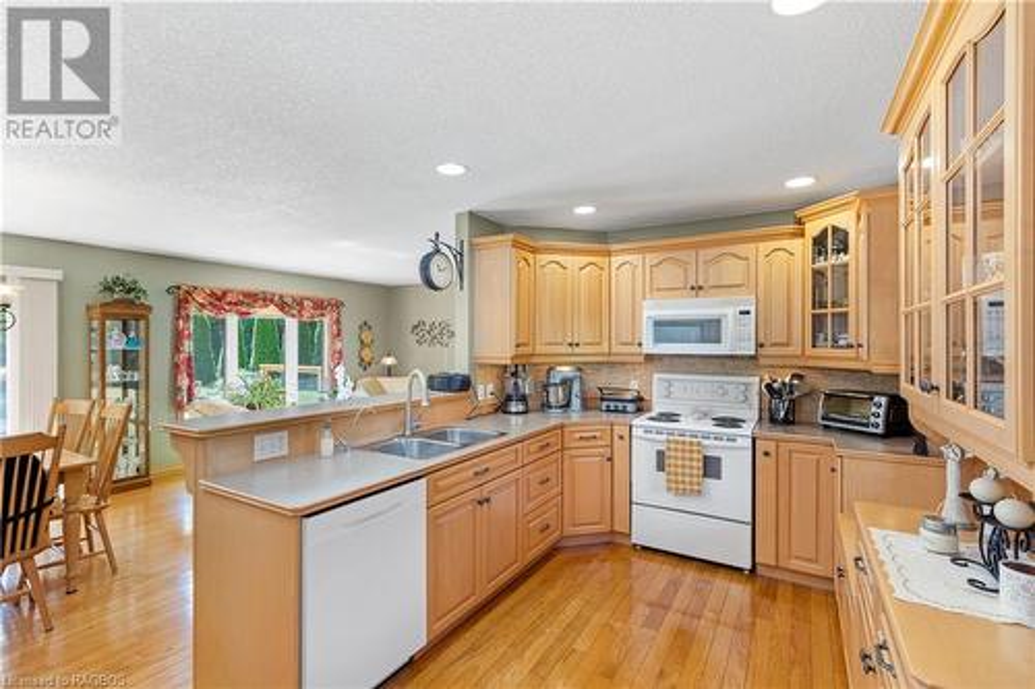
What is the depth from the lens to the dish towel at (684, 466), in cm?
314.6
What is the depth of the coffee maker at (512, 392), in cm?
389.5
